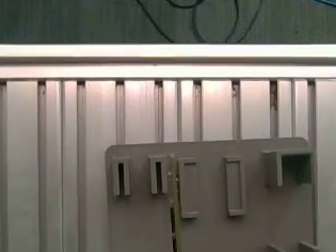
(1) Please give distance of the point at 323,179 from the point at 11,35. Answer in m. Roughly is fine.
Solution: ~1.10 metres
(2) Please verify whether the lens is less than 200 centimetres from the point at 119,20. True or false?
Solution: true
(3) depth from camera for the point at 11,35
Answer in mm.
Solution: Roughly 1280 millimetres from the viewpoint.
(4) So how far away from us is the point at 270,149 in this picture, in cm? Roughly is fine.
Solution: I'd estimate 43 centimetres.
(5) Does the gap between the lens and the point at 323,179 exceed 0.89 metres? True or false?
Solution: false
